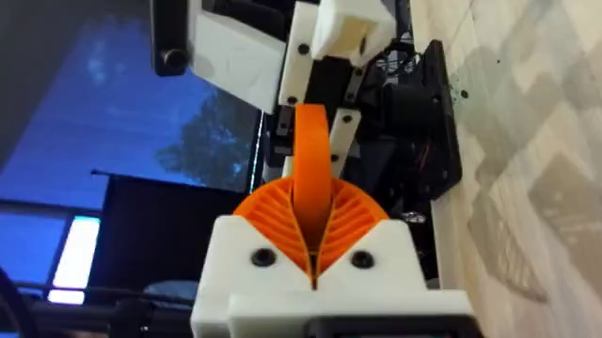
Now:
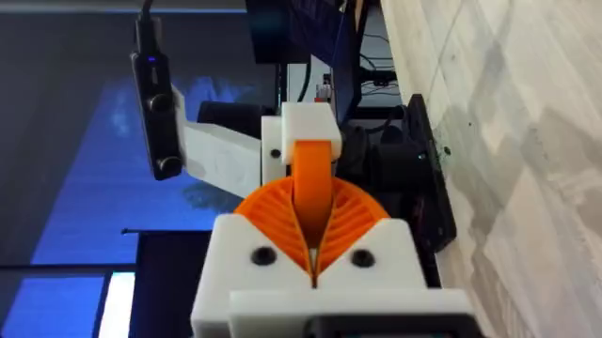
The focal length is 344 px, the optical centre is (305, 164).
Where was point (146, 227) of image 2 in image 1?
[117, 171]
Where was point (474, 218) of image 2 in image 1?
[484, 160]
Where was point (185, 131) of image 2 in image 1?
[198, 21]
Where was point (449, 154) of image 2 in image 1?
[466, 97]
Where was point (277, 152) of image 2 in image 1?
[306, 47]
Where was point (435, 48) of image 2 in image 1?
out of view
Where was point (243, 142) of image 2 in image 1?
[262, 39]
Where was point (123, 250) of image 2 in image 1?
[89, 192]
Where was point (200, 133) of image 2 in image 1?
[215, 24]
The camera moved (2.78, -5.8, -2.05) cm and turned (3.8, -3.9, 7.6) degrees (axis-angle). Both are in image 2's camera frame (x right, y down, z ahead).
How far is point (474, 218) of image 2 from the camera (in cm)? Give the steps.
In image 1: (484, 160)
Lens distortion: small
With the camera's turn undone = (484, 160) rotated by (-3.8, 3.9, -7.6) degrees = (514, 157)
Shift in y = 157 − 218 = -61 px
Pixels from centre = 157 − 164 = -7 px
Depth = (focal length × move down − pixels from centre × move ahead) ÷ shift = (344 × (-5.8) − (-7) × (-2.05)) ÷ (-61) = (-1995.2 − 14.35) ÷ (-61) = -2009.55 ÷ (-61) = 32.9 cm
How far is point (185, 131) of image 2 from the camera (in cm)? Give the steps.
In image 1: (198, 21)
Lens distortion: small
With the camera's turn undone = (198, 21) rotated by (-3.8, 3.9, -7.6) degrees = (210, 63)
Shift in y = 63 − 131 = -68 px
Pixels from centre = 63 − 164 = -101 px
Depth = (focal length × move down − pixels from centre × move ahead) ÷ shift = (344 × (-5.8) − (-101) × (-2.05)) ÷ (-68) = (-1995.2 − 207.05) ÷ (-68) = -2202.25 ÷ (-68) = 32.4 cm
